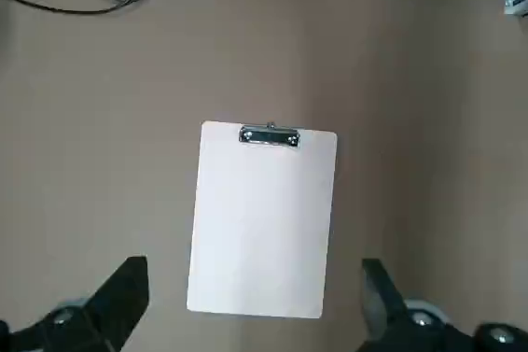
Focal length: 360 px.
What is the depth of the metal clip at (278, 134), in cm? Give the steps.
Physical size ≈ 9.7 cm
Edge pixels: (240, 131), (299, 136)
Apparent size = √((299 - 240)² + (136 - 131)²) = 59 px
Depth = focal length · physical size / apparent size = 360 · 9.7 / 59 = 59.2 cm
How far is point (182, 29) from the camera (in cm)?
59.2
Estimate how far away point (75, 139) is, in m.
0.58
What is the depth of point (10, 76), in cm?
57.8
